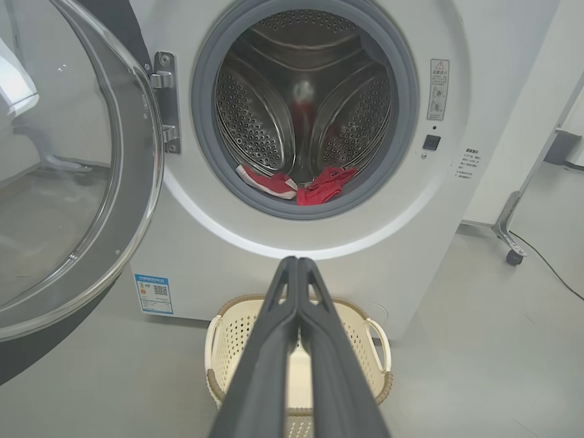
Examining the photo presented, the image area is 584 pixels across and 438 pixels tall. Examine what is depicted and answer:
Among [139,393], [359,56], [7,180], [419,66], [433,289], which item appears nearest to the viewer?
[7,180]

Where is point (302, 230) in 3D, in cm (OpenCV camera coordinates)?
(1.8, 1.9, 50.1)

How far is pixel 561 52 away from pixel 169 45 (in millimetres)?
1067

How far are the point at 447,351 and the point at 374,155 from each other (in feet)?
1.556

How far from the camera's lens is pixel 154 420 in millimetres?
433

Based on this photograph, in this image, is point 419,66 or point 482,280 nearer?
point 419,66

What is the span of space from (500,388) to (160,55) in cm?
82.5

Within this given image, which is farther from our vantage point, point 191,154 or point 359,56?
point 359,56

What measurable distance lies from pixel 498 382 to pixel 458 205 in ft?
1.362

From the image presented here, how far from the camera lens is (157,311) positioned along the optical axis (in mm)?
586

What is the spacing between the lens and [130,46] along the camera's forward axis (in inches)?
12.28

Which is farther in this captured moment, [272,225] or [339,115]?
[339,115]

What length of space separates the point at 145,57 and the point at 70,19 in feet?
0.372

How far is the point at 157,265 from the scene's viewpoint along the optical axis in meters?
0.527

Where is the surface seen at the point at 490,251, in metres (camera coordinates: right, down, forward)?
(0.717, 0.118, 1.057)

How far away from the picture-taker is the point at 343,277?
52.8cm

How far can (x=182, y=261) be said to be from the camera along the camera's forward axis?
0.520 m

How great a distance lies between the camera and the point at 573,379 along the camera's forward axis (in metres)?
0.613

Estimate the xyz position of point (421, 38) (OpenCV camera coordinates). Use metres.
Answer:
(0.159, -0.221, 0.368)

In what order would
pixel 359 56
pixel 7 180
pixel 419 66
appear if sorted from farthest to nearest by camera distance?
pixel 359 56 → pixel 419 66 → pixel 7 180

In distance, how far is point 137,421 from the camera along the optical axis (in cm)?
42.8

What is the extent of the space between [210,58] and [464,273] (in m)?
0.911

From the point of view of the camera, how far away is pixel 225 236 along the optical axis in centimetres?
49.7
